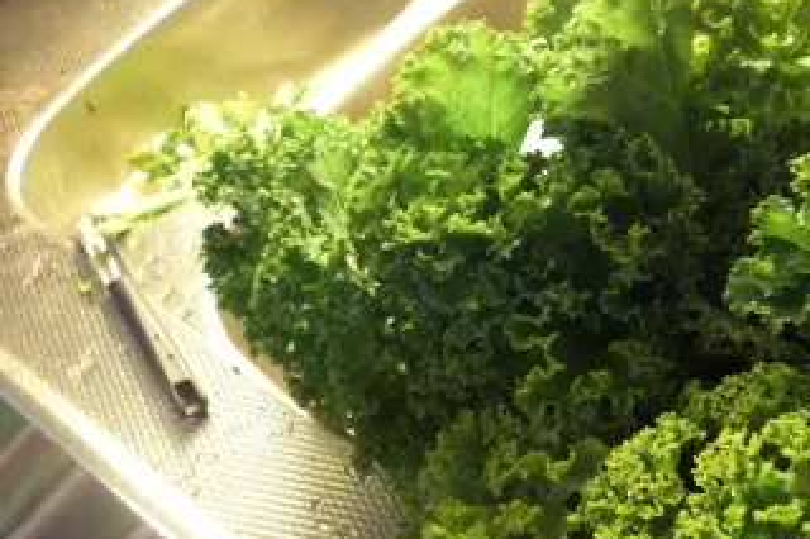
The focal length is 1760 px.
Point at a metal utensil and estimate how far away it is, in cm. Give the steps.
Pixel: (143, 320)
Opposite edges: (82, 218), (201, 418)
Size in pixels = √((201 - 82)² + (418 - 218)²) = 233 px
Physical size ≈ 16.0 cm
Depth = focal length · physical size / size in pixels = 1760 · 16.0 / 233 = 120.9 cm
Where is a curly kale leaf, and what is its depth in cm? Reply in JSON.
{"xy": [722, 522], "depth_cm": 87.5}
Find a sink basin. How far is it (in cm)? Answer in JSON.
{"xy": [224, 54], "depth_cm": 142.7}
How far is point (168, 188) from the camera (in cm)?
125.4
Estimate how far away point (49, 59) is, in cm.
137.6
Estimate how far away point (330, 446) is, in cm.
116.6
